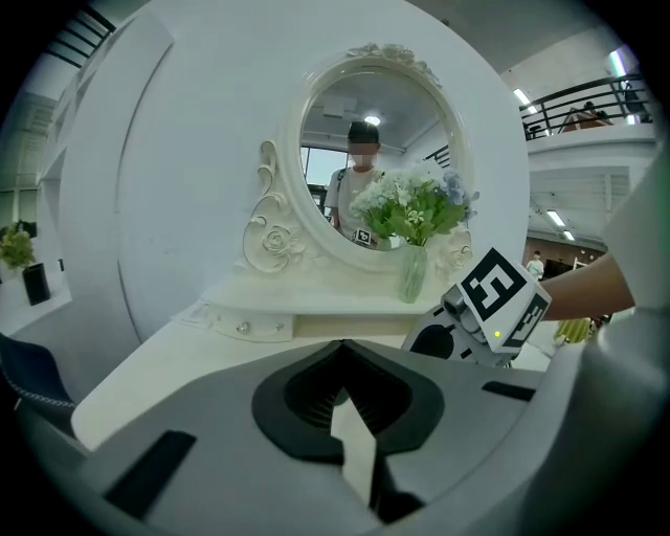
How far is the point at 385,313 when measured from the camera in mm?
296

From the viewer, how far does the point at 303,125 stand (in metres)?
0.302

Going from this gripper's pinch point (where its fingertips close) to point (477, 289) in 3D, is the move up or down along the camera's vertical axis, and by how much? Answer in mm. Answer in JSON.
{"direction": "up", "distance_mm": 29}

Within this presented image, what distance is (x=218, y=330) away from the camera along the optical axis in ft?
0.889

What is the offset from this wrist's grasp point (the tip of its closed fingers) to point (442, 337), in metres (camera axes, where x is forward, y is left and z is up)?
(0.060, -0.128, -0.038)

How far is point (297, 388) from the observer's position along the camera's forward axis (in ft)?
0.198

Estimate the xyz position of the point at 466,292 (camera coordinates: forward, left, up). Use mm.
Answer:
(144, -143, -29)

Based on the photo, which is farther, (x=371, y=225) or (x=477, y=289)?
(x=371, y=225)

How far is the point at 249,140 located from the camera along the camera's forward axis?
1.018 feet

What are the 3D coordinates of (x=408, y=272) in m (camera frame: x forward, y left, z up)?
(0.313, -0.153, -0.013)

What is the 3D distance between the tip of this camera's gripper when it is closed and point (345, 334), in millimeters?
256

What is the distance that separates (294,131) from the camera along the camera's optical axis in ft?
0.942

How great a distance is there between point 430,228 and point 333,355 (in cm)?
27.6

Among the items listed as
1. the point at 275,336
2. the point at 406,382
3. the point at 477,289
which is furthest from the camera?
the point at 275,336

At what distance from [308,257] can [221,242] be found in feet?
0.816

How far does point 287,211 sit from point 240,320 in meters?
0.246

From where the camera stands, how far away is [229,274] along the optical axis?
1.163 ft

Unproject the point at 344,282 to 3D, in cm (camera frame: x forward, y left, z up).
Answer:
(39.5, -2.3, -4.0)

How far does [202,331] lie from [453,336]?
0.438 metres

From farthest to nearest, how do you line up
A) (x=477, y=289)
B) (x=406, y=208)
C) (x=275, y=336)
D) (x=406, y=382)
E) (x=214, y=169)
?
(x=214, y=169) > (x=275, y=336) > (x=406, y=208) > (x=477, y=289) > (x=406, y=382)

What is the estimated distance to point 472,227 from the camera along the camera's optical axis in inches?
15.79

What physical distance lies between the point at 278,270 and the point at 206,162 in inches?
14.41

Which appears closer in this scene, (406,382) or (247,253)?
(406,382)

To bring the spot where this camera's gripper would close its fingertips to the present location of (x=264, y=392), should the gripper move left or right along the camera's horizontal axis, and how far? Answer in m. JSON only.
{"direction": "left", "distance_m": 0.037}

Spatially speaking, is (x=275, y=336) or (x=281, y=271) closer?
(x=275, y=336)

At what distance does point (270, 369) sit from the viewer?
0.225 ft
